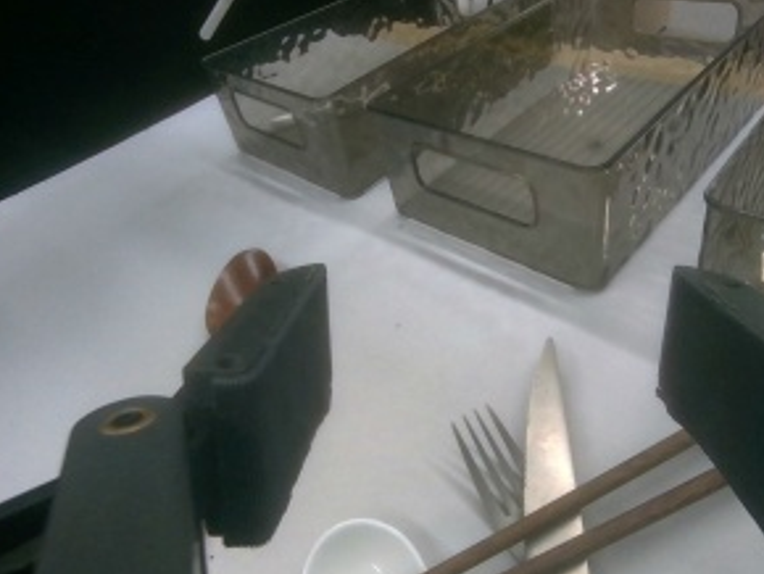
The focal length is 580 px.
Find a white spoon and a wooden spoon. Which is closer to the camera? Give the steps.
White spoon: pixel (362, 551), depth ≈ 19.8 cm
Wooden spoon: pixel (235, 280), depth ≈ 31.9 cm
Depths: 19.8 < 31.9
Closer to the camera: white spoon
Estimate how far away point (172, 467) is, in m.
0.056
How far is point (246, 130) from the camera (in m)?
0.444
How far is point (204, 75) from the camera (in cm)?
65.1
